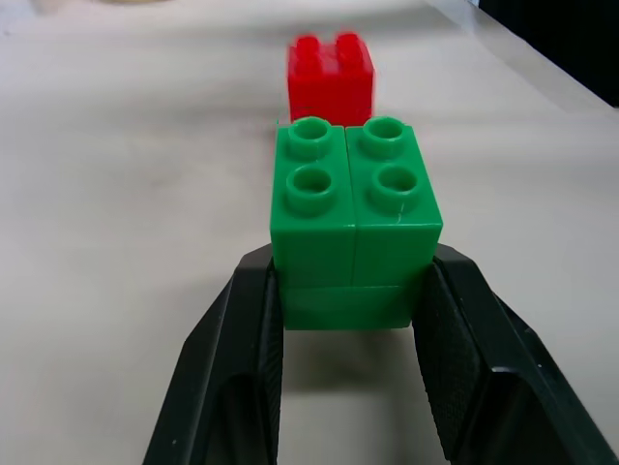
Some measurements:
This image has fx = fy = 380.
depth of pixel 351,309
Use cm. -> 8.8 cm
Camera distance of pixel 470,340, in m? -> 0.061 m
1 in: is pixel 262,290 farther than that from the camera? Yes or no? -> yes
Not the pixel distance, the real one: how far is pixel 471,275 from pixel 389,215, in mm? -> 19 mm
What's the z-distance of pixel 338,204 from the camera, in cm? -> 7.5 cm
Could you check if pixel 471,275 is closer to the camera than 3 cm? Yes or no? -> no
